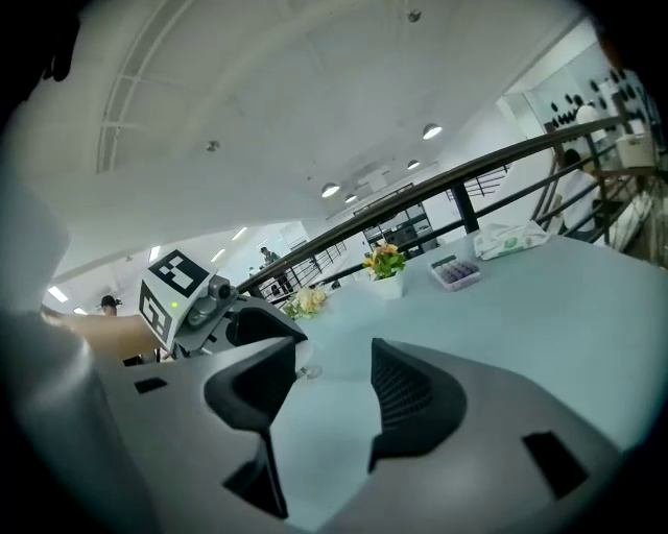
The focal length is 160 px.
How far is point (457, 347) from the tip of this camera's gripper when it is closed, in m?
0.21

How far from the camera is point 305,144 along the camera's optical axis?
9.892 ft

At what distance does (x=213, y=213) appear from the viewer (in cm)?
244.0

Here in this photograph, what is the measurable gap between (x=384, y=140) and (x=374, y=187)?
1726 millimetres

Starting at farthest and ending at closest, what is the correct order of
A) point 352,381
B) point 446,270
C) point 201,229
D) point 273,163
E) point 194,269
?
point 273,163 → point 201,229 → point 446,270 → point 352,381 → point 194,269

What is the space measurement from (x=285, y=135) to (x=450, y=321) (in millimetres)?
3691

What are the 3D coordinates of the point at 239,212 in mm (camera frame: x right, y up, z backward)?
(-2058, 1128, -3006)

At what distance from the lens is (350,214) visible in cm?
653.9

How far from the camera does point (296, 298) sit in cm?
61.1

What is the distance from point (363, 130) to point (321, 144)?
1164 mm

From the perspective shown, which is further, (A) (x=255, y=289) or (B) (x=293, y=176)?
(B) (x=293, y=176)

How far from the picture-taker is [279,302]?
103.9 centimetres

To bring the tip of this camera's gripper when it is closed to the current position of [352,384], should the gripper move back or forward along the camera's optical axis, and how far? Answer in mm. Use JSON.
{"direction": "forward", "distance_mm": 108}

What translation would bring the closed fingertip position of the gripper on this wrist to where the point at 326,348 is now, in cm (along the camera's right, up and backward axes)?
(-1.4, -14.2, -23.2)

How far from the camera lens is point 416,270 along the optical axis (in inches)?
18.88

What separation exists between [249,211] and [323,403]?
388.7 cm

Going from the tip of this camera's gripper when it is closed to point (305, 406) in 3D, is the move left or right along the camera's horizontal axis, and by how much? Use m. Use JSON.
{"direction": "left", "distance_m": 0.042}

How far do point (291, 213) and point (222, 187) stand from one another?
7.882 ft

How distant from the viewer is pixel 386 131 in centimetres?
350.3

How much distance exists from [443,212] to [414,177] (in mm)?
1703

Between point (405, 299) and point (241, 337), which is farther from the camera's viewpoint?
point (405, 299)

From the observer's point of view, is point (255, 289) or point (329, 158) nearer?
point (255, 289)

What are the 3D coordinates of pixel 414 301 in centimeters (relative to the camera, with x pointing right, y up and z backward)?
(18.4, -8.7, -33.8)

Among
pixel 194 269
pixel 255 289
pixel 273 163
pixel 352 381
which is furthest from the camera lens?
pixel 273 163

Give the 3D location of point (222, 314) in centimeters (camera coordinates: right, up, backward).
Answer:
(-13.0, -5.8, -15.6)

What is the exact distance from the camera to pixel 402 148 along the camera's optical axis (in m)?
4.38

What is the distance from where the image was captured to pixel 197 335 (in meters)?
0.12
